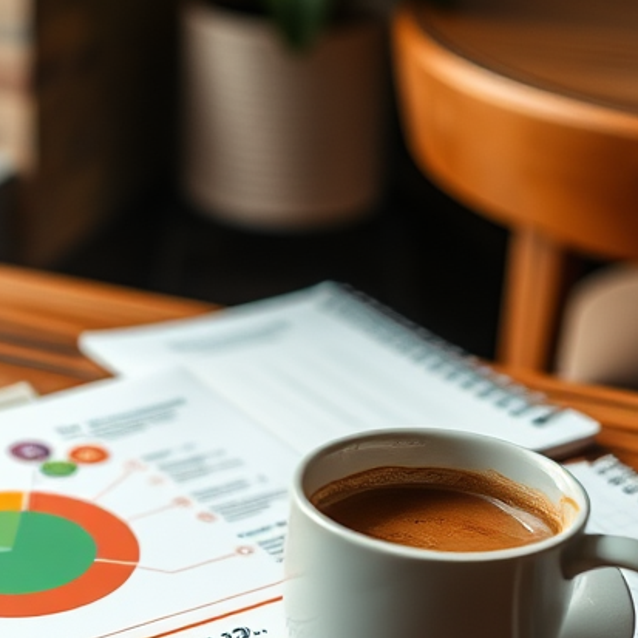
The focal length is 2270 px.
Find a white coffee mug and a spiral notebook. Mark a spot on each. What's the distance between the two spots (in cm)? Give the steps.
White coffee mug: pixel (447, 604), depth ≈ 58.2 cm
Spiral notebook: pixel (340, 374), depth ≈ 81.4 cm
Gap across the image ≈ 7.6 cm
Depth gap = 81.4 − 58.2 = 23.2 cm
Total distance = √(gap across the image² + depth gap²) = √(7.6² + 23.2²) = 24.4 cm
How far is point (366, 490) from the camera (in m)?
0.63
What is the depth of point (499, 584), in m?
0.58
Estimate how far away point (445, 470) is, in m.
0.64
